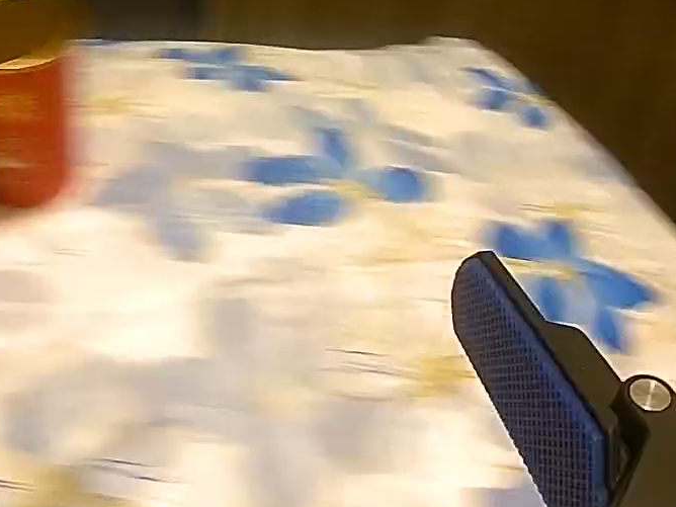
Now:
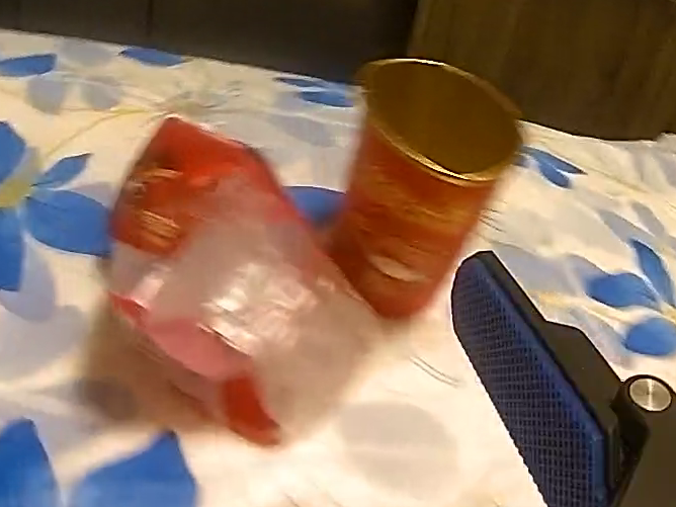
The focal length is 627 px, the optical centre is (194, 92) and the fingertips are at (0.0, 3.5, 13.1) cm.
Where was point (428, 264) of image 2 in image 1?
[31, 152]
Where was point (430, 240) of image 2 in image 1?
[14, 129]
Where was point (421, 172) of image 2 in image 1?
out of view
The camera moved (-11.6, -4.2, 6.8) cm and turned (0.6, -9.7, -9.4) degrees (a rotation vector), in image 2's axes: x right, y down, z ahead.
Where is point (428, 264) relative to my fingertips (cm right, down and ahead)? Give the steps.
Match in image 1: (31, 152)
Lens distortion: too large to triangulate
Estimated depth ≈ 20.6 cm
Right of the camera ≈ 8.3 cm
Down from the camera ≈ 6.1 cm
Offset = (right, down, depth) − fingertips = (8.3, 6.1, 20.6) − (0.0, 3.5, 13.1) = (8.3, 2.6, 7.5) cm
Is that point where the fingertips would close? no
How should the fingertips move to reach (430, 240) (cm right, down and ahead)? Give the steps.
Match in image 1: (14, 129)
Lens distortion: too large to triangulate
Estimated depth ≈ 19.8 cm
Right of the camera ≈ 8.0 cm
Down from the camera ≈ 5.0 cm
Offset = (right, down, depth) − fingertips = (8.0, 5.0, 19.8) − (0.0, 3.5, 13.1) = (8.0, 1.5, 6.7) cm
Is that point where the fingertips would close? no
